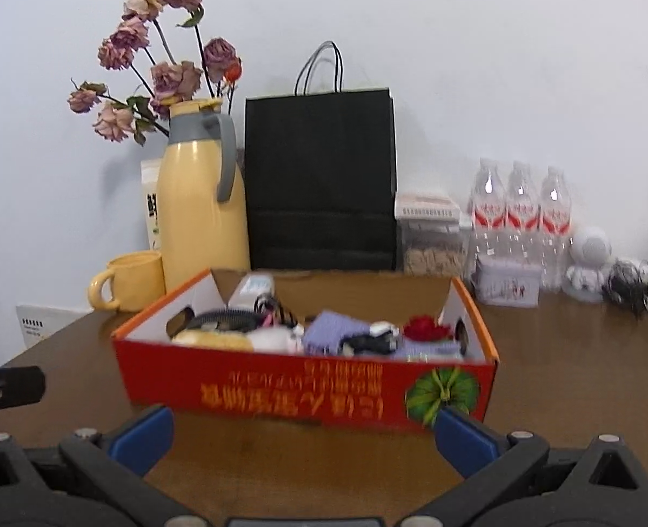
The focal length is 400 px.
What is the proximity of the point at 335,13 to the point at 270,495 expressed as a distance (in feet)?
2.527

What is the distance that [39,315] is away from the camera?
106.0 cm

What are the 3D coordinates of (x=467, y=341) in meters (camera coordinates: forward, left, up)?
(0.362, -0.138, -0.071)

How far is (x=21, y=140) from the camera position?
36.27 inches

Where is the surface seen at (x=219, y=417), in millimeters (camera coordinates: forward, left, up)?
(321, 90, -132)

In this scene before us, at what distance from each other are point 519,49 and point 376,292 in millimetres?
535

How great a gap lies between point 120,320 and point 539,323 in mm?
620

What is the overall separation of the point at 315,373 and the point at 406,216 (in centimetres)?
34.1

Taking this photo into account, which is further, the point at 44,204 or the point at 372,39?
the point at 44,204

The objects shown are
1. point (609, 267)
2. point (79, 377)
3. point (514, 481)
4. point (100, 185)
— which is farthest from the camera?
point (100, 185)

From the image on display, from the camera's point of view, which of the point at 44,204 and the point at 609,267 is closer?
the point at 609,267

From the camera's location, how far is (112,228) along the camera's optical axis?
904 mm

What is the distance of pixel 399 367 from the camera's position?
0.282 metres

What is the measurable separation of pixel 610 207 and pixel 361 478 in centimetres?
69.5

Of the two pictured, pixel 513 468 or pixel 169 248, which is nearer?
pixel 513 468

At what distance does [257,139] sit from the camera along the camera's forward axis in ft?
2.162

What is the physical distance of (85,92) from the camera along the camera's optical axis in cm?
63.0

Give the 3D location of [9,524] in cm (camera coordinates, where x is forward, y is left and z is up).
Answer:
(3.8, 5.0, -3.9)

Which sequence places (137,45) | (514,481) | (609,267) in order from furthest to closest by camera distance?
(609,267), (137,45), (514,481)

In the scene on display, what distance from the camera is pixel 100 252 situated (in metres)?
0.933

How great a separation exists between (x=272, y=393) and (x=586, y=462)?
0.268m

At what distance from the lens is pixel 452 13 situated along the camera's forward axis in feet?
2.014

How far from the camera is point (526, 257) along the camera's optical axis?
63.9 cm
